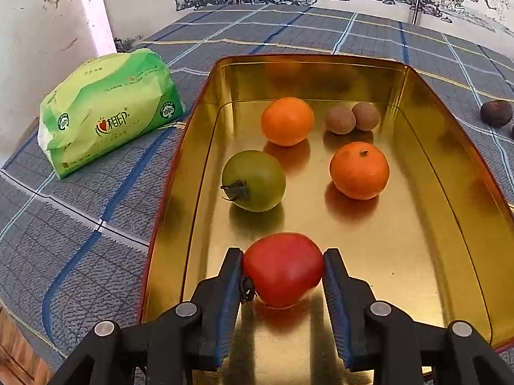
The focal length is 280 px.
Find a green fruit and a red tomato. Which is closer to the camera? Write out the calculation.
Green fruit: at (254, 178), depth ≈ 15.3 cm
Red tomato: at (284, 264), depth ≈ 10.4 cm
Compare the depths: 10.4 < 15.3
Closer to the camera: red tomato
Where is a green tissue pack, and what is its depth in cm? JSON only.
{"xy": [118, 97], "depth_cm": 19.1}
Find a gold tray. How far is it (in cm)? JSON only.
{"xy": [438, 246], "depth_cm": 15.7}
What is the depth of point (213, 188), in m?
0.184
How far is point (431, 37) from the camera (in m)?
0.462
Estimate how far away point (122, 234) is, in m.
0.158
